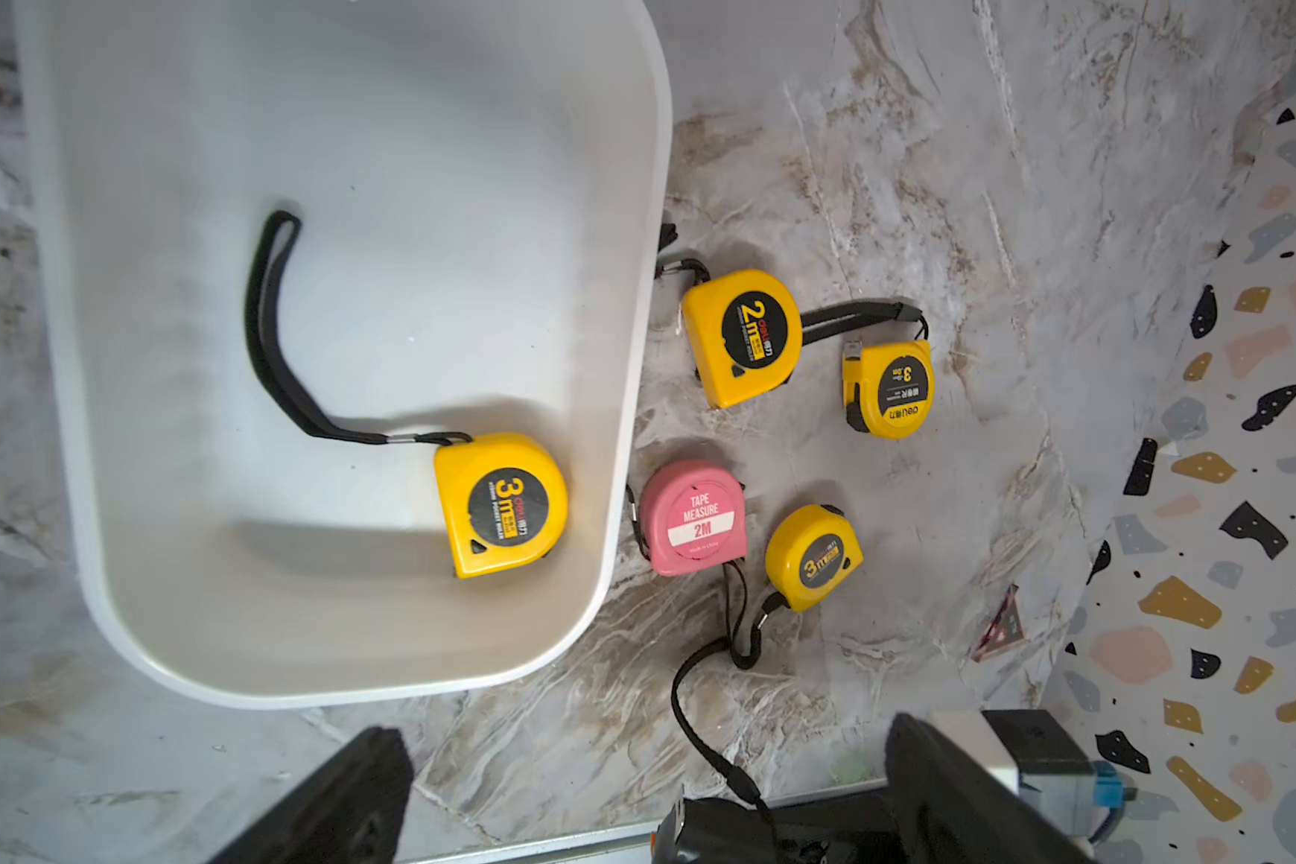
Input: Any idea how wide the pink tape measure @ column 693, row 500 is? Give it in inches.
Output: 2.4
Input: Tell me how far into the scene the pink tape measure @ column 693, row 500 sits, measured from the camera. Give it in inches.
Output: 10.6
